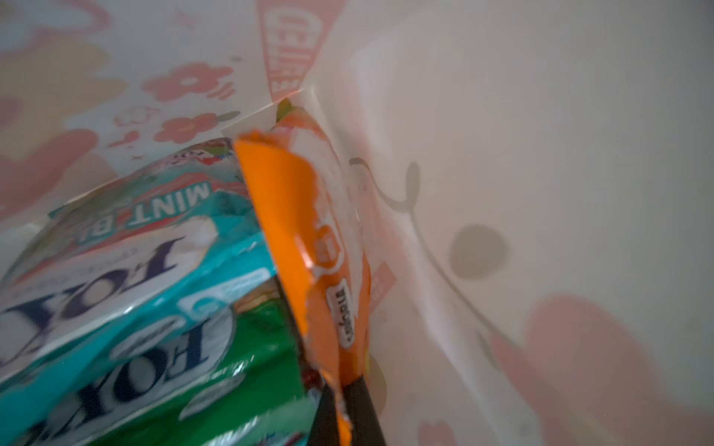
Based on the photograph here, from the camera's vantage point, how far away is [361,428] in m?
0.07

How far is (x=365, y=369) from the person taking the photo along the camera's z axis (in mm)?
90

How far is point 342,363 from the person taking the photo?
0.276ft

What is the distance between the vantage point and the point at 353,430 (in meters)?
0.07
